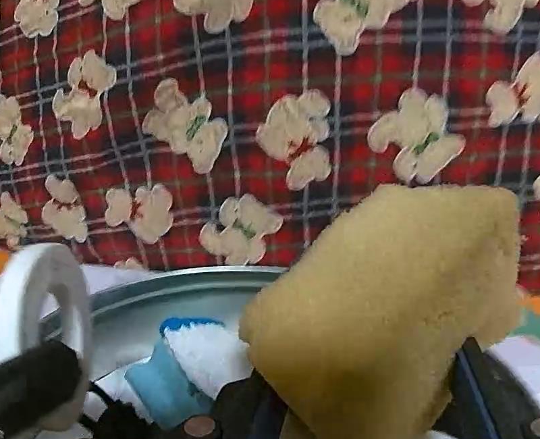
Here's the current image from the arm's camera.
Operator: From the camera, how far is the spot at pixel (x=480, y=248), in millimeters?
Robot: 89 millimeters.
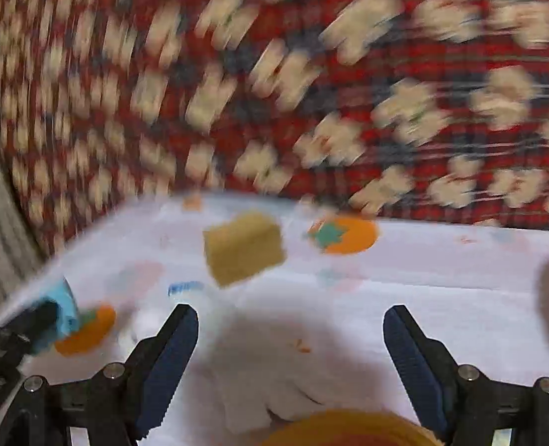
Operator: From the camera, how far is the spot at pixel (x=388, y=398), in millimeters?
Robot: 181 millimeters.
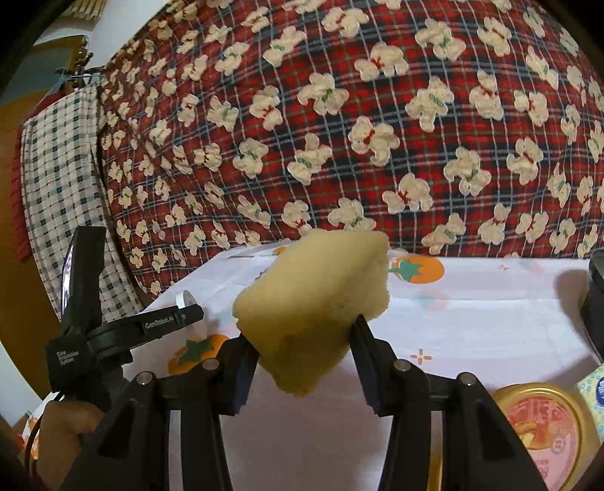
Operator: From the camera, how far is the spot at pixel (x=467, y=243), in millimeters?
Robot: 315 millimeters.
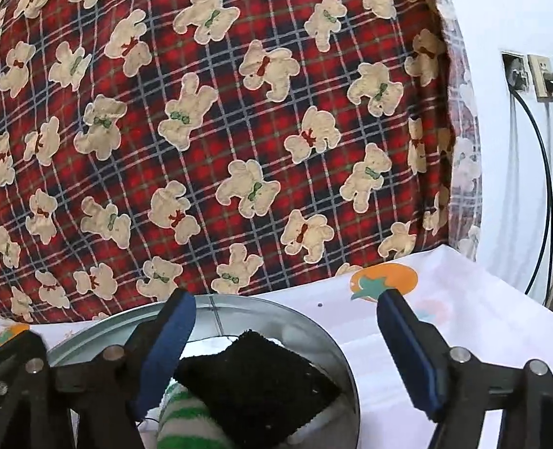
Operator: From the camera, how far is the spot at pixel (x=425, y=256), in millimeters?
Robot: 390 millimeters.
